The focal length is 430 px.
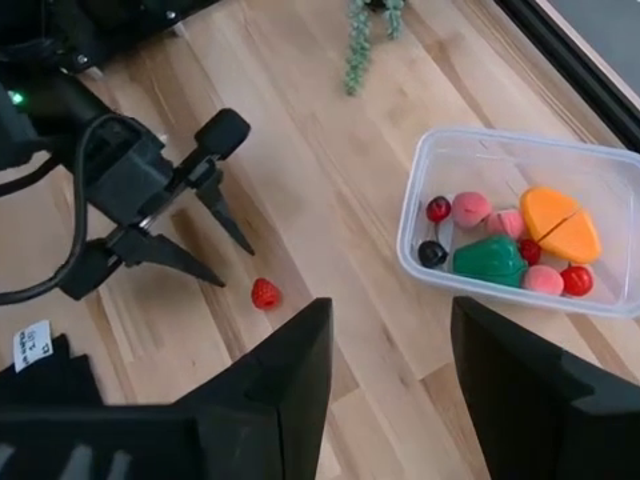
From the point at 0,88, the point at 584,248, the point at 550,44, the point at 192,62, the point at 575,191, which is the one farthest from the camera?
the point at 192,62

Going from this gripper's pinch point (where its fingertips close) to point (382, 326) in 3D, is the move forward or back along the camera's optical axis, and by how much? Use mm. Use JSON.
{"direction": "forward", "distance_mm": 260}

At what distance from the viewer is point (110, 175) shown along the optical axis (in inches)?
11.56

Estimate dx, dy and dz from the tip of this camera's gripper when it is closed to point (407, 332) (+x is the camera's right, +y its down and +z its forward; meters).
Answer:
(0.055, 0.060, 0.255)

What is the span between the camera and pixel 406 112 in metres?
0.429

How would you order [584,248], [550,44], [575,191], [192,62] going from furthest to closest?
[192,62], [550,44], [575,191], [584,248]

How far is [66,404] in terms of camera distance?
38.7 cm

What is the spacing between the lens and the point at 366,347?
36.4 cm

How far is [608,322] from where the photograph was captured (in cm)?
33.6

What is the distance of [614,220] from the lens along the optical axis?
357 millimetres

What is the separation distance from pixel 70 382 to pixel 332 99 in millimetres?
359

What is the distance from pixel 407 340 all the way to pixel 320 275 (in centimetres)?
9.5

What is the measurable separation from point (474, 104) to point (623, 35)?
1.401m

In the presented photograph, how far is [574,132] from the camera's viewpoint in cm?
39.2

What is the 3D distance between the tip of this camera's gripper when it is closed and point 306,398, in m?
0.041

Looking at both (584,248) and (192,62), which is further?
(192,62)

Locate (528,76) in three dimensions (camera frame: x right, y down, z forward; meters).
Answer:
(0.210, -0.164, 0.418)

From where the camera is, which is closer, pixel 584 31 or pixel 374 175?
pixel 374 175

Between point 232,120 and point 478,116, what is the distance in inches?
9.27

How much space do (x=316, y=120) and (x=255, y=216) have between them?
11.7 cm

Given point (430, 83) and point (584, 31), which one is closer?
point (430, 83)

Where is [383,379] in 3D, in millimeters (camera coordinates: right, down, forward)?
(53, 115, 354)

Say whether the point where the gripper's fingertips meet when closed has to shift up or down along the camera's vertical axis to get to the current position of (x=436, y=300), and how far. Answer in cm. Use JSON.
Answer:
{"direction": "down", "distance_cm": 3.3}

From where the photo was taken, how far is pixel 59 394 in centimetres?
39.0

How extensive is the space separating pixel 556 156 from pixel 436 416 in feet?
0.734

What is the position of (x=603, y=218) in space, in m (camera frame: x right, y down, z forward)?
(0.249, -0.019, 0.359)

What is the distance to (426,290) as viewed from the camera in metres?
0.371
